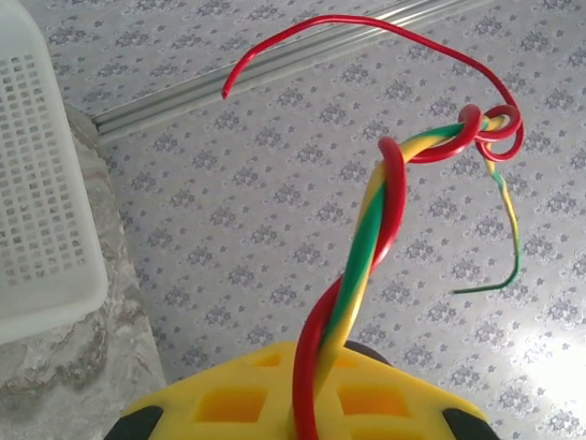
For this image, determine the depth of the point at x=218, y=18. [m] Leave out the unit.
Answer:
0.625
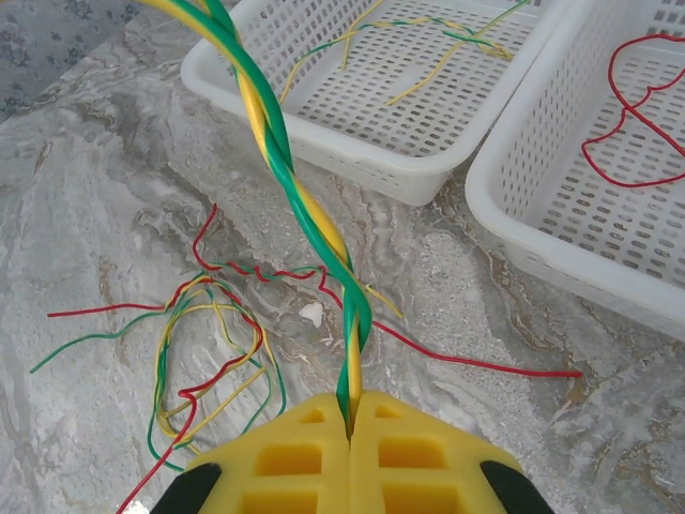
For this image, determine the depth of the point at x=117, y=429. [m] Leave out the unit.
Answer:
0.324
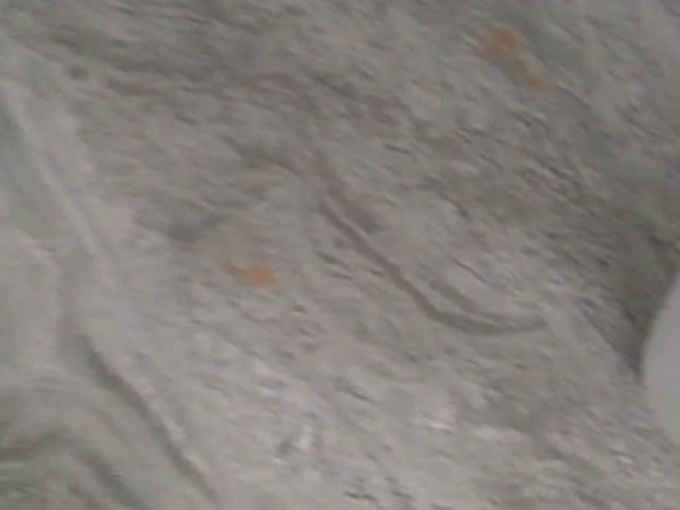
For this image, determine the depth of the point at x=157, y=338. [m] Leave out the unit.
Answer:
0.160
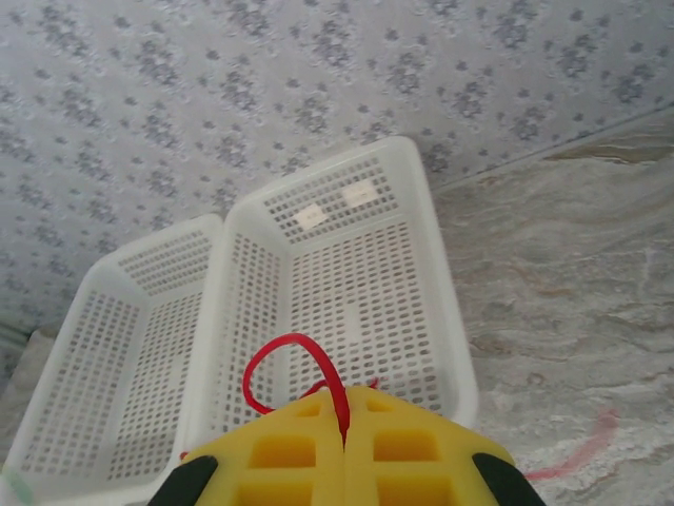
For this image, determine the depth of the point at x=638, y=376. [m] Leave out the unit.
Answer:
0.340
